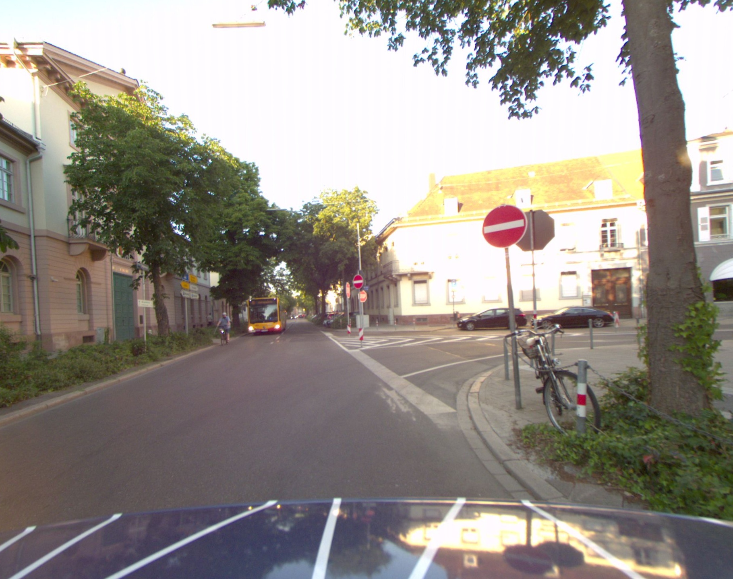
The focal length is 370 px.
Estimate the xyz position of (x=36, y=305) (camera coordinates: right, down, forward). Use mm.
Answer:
(-14630, 699, 15115)

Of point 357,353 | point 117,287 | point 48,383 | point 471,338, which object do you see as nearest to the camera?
point 48,383

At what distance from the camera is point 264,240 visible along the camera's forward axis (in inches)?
1198

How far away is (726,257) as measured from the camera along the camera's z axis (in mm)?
26540

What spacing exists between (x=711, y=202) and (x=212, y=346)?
33628 mm

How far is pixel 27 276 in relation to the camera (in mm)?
14890

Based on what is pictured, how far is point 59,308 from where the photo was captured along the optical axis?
16.0 m

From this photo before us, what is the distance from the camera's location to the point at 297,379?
28.9 ft

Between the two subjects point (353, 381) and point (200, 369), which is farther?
point (200, 369)

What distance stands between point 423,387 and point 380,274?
103 ft

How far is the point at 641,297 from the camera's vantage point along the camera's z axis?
27351 mm

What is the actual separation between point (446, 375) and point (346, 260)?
25762mm

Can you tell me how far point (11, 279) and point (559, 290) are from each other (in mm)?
32429

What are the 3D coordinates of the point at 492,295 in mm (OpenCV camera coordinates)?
(9746, 522, 29586)

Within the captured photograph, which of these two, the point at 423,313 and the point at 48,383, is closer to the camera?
the point at 48,383

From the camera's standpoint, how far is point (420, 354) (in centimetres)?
1291

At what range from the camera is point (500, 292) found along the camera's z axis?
29330 millimetres

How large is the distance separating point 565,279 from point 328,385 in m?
26.0

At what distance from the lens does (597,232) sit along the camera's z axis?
28147 mm

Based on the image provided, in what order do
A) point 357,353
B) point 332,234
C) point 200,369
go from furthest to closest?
point 332,234
point 357,353
point 200,369

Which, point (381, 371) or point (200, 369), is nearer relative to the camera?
point (381, 371)

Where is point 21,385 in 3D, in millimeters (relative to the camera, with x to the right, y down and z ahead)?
(-7588, 2093, 7348)

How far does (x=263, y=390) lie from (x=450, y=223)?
83.4ft
